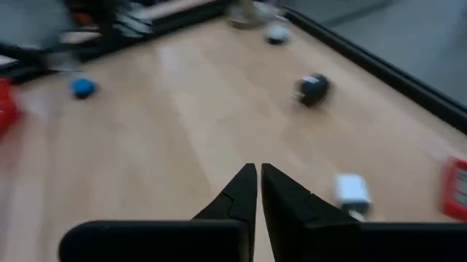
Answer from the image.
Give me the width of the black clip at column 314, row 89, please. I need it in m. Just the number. 0.041
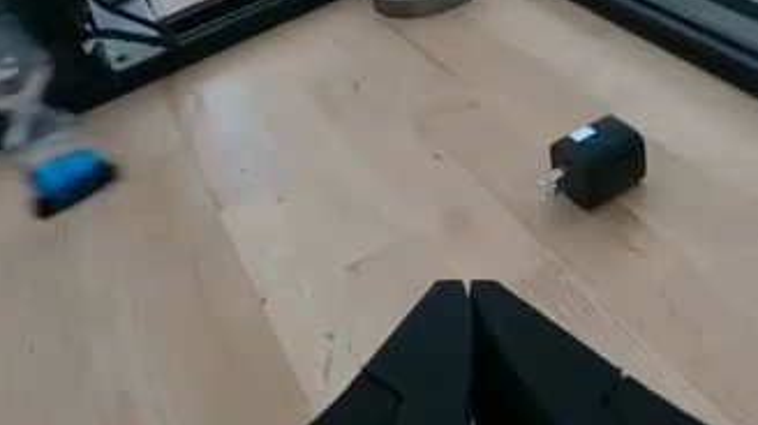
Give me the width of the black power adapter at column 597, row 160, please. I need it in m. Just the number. 0.053
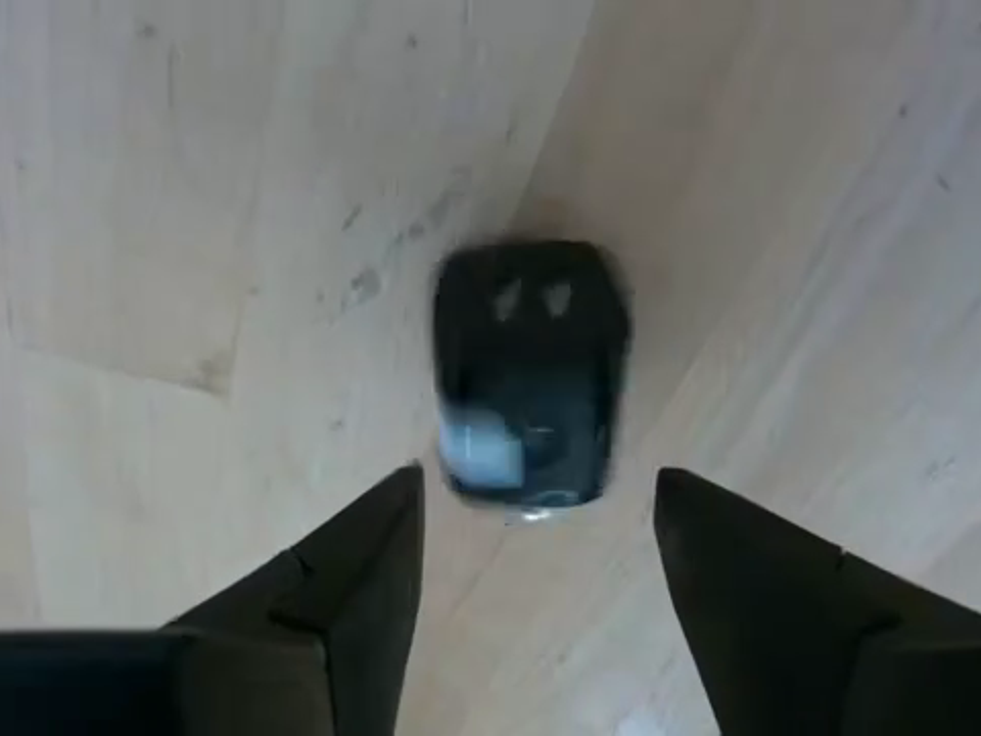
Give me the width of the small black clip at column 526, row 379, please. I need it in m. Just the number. 0.032
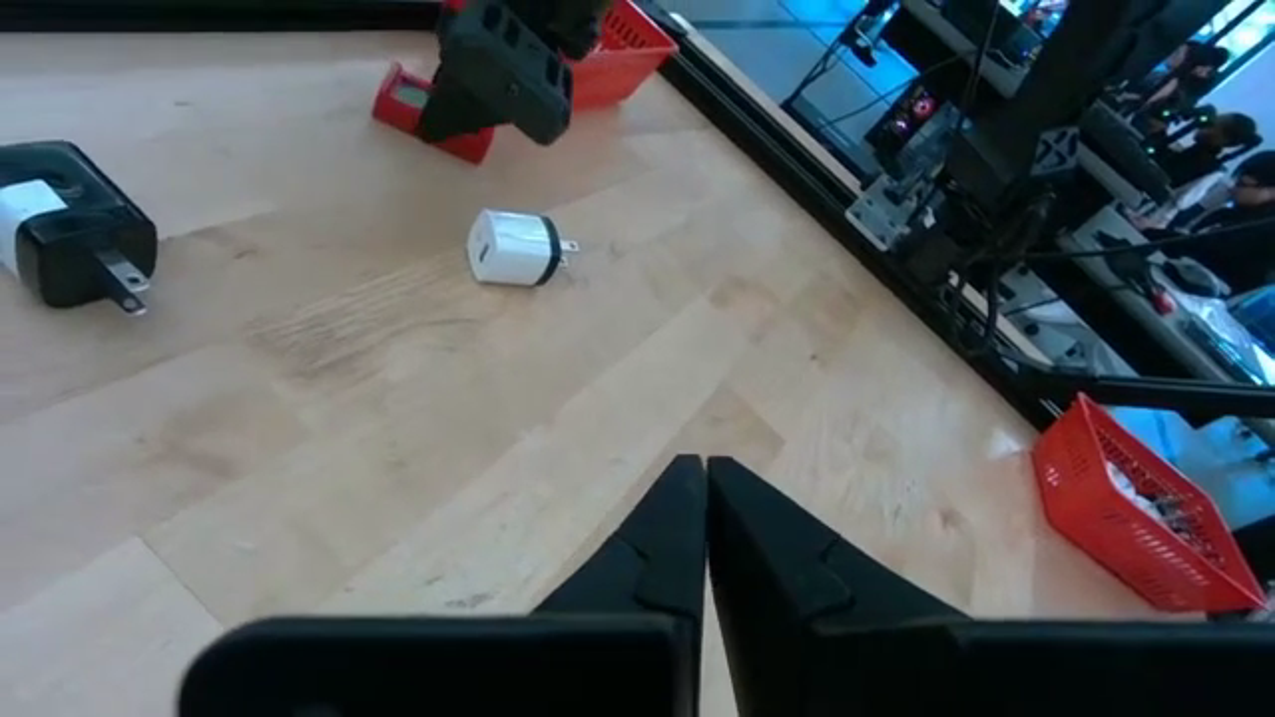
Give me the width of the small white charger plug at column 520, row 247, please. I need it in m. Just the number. 0.047
